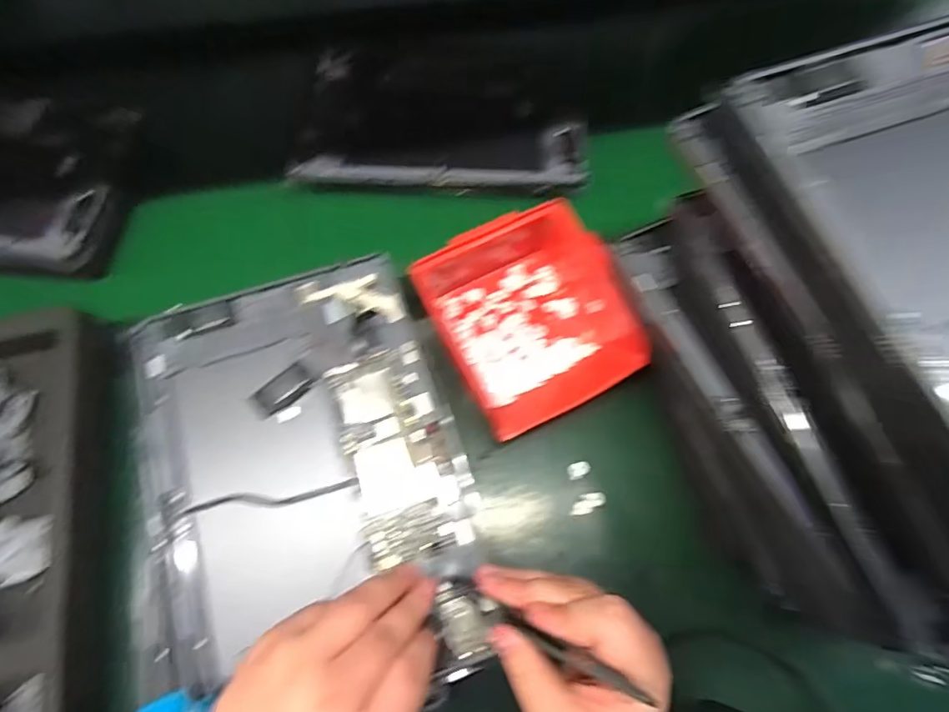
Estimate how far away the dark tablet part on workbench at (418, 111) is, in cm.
45.5
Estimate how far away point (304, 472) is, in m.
0.285
